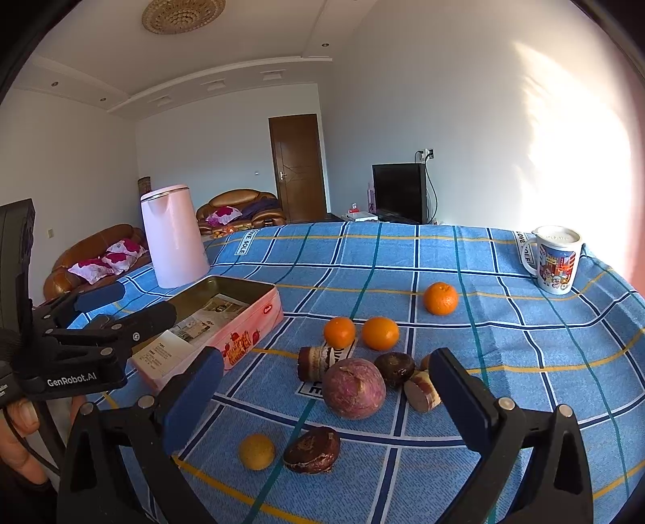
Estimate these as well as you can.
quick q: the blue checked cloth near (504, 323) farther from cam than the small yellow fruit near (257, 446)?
yes

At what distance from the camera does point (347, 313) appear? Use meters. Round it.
0.33 meters

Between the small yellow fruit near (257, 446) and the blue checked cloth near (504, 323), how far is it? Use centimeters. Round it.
30 centimeters

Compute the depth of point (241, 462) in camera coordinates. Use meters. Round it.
0.14 meters

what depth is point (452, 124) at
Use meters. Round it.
1.20 meters

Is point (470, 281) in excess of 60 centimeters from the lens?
no

